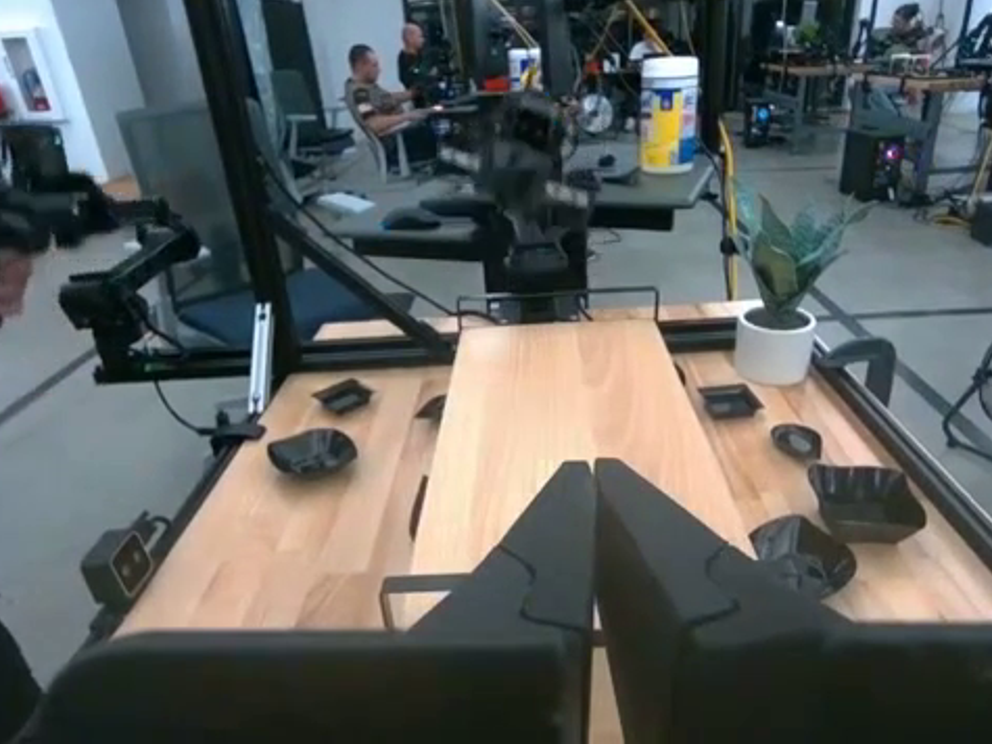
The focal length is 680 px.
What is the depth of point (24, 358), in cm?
311.5
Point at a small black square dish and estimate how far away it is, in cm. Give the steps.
Position in the image: (874, 513)
Edges: (819, 503), (917, 503)
Span in pixels = 917 - 819 = 98 px
Physical span ~ 8.3 cm
Depth = focal length * physical span / span in pixels = 680 * 8.3 / 98 = 57.6 cm
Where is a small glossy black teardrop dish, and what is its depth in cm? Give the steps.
Position in the image: (809, 559)
Edges: (760, 527), (845, 585)
Span in pixels = sqrt((845 - 760)**2 + (585 - 527)**2) = 103 px
Physical span ~ 8.0 cm
Depth = focal length * physical span / span in pixels = 680 * 8.0 / 103 = 52.8 cm
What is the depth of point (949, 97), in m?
4.747
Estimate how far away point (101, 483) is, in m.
2.173
